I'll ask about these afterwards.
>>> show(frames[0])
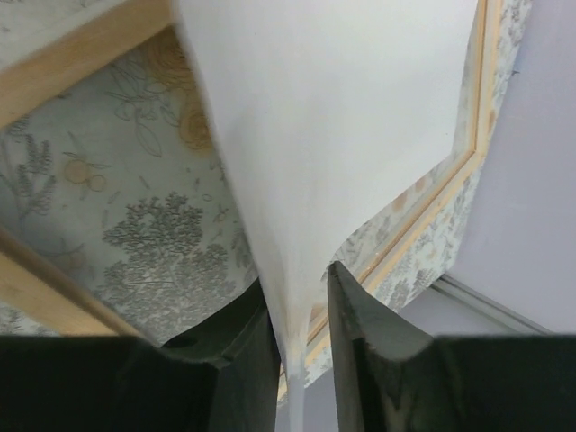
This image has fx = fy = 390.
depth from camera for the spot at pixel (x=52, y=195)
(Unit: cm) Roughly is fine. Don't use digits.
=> Eighteen centimetres
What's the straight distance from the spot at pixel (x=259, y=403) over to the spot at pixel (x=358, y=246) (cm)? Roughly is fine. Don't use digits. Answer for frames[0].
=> Thirty-one centimetres
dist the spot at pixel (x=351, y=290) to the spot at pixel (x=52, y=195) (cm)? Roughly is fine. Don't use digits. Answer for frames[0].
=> Fifteen centimetres
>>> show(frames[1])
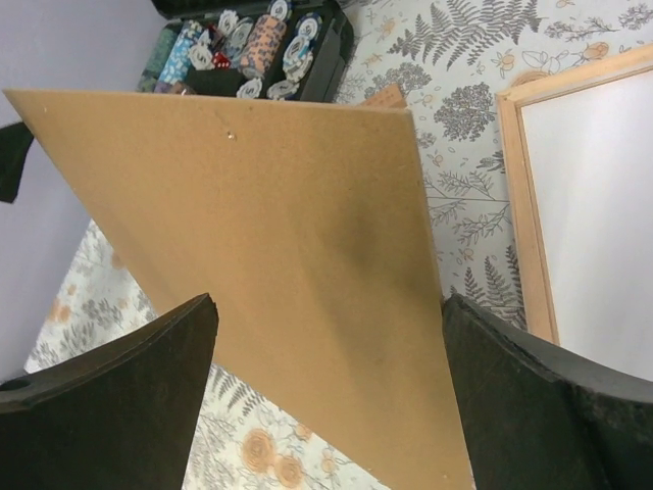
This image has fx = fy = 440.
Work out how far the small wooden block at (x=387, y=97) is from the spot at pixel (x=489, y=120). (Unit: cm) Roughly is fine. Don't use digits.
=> Eleven centimetres
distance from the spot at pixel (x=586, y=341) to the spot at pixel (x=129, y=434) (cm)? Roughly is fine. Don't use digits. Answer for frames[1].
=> Thirty-three centimetres
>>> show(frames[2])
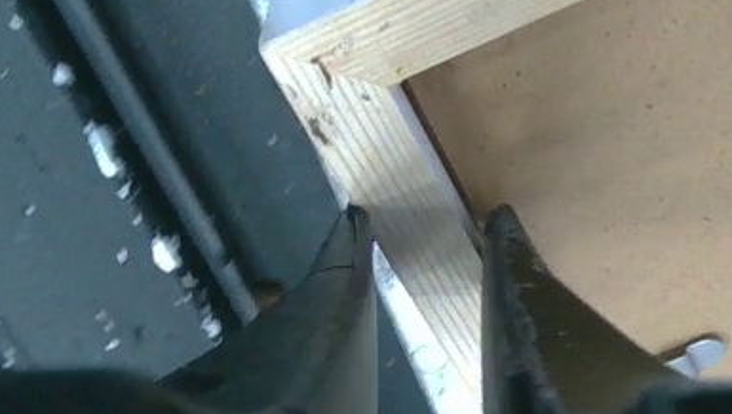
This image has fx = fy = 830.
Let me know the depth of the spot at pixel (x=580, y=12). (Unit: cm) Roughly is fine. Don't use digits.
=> Thirteen centimetres
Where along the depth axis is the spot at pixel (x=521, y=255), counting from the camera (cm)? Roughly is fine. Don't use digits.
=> Eleven centimetres
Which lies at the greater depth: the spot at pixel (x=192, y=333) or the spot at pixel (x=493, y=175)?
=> The spot at pixel (x=192, y=333)
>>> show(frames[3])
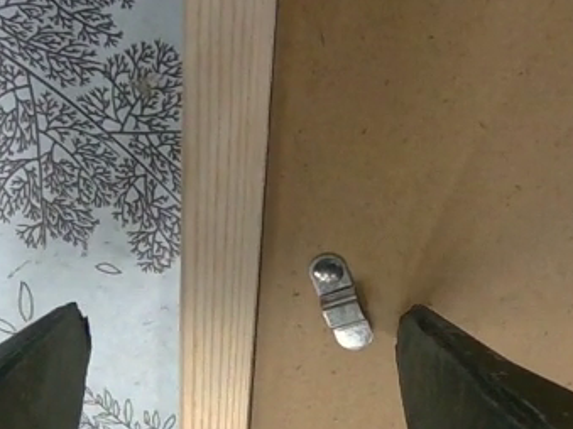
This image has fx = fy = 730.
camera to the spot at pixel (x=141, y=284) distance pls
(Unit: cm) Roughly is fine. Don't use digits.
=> Seventeen centimetres
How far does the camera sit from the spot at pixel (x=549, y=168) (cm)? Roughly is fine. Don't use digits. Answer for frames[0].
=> Fifty centimetres
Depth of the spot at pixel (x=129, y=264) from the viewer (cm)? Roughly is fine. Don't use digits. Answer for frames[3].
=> Sixteen centimetres
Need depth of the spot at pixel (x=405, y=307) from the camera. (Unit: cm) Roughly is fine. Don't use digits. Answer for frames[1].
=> Seventeen centimetres
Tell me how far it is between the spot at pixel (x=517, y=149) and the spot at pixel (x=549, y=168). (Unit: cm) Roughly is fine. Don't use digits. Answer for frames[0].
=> Five centimetres
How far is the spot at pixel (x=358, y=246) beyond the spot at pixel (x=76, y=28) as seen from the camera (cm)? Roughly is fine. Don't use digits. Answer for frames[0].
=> Twenty-five centimetres
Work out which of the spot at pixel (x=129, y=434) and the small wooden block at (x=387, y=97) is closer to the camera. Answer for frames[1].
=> The spot at pixel (x=129, y=434)
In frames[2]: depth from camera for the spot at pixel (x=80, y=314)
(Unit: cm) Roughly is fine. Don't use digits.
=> Eighteen centimetres
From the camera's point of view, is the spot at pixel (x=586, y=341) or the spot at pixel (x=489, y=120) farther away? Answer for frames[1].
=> The spot at pixel (x=489, y=120)
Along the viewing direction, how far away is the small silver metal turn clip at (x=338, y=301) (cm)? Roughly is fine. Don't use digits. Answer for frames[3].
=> Fifteen centimetres
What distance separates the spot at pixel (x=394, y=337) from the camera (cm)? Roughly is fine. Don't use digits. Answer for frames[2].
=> Eighteen centimetres
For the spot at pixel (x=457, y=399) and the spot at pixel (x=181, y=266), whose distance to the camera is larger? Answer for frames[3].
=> The spot at pixel (x=181, y=266)
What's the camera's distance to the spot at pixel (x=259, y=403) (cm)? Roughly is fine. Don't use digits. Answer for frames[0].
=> Nine centimetres
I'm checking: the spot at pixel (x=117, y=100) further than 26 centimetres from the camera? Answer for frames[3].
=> Nope
